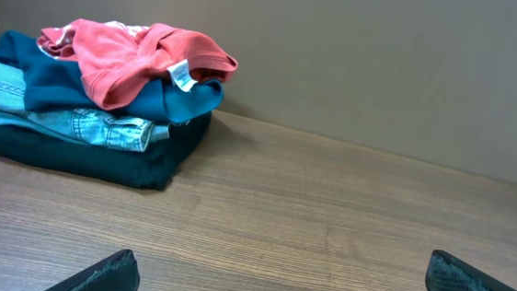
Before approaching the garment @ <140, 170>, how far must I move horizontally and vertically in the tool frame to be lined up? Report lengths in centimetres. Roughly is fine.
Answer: 17 centimetres to the left / 10 centimetres down
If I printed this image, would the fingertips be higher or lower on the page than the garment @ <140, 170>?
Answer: lower
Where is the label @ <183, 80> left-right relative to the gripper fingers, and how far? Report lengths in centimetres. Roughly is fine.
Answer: 13 centimetres to the left
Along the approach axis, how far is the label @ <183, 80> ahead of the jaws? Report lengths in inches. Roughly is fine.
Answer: 13 inches
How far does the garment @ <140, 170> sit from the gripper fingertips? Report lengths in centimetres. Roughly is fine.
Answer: 31 centimetres
